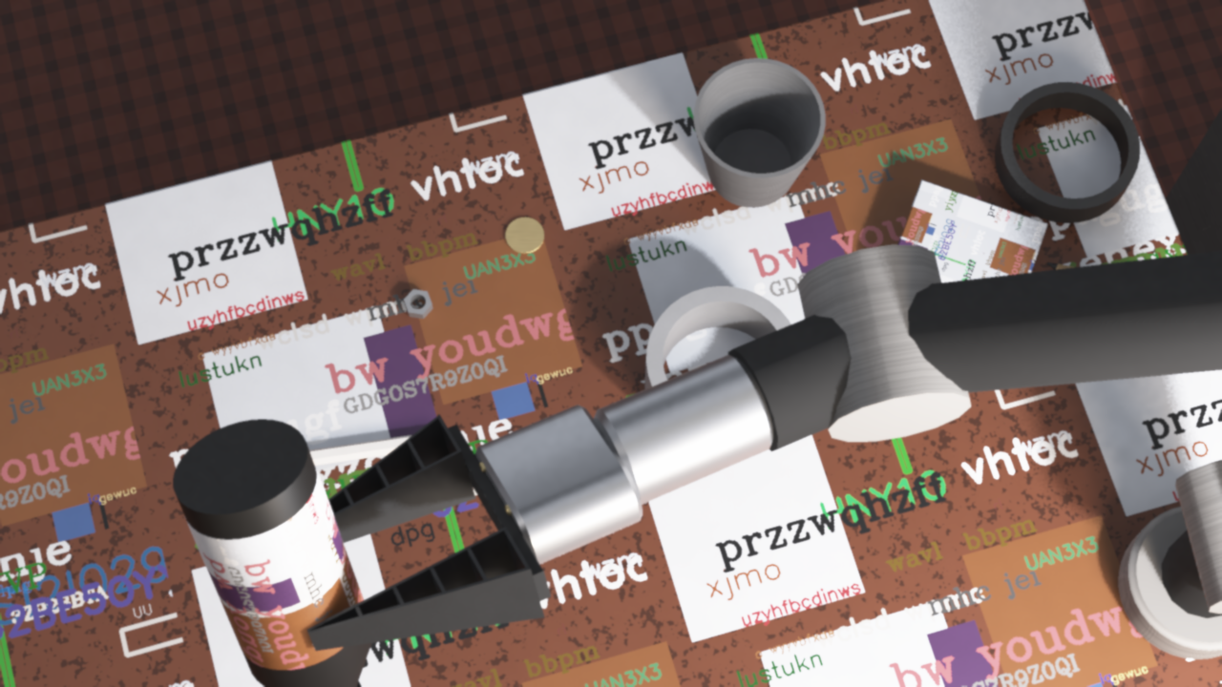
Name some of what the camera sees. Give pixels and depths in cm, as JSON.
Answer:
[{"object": "coin", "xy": [524, 235], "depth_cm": 143.8}]

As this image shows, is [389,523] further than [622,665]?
No

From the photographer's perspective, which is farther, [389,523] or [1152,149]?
[1152,149]

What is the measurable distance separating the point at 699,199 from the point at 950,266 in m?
0.170

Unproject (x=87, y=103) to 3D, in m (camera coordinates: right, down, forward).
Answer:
(-0.530, -0.243, 2.233)

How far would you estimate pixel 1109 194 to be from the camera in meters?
1.426

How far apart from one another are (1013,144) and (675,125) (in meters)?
0.225

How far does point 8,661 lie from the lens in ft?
4.411

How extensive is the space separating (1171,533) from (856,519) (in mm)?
191

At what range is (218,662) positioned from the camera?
134.5 cm

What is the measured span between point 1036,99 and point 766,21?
2.778 feet

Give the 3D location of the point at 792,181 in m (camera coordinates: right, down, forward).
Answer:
(0.117, -0.104, 1.419)

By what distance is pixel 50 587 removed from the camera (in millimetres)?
1360

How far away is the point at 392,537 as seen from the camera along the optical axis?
1.372 m

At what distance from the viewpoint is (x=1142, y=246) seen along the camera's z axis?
144.0cm

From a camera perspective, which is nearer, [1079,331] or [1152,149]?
[1079,331]

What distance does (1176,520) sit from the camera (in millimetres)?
1343

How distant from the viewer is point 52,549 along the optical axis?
4.488 ft
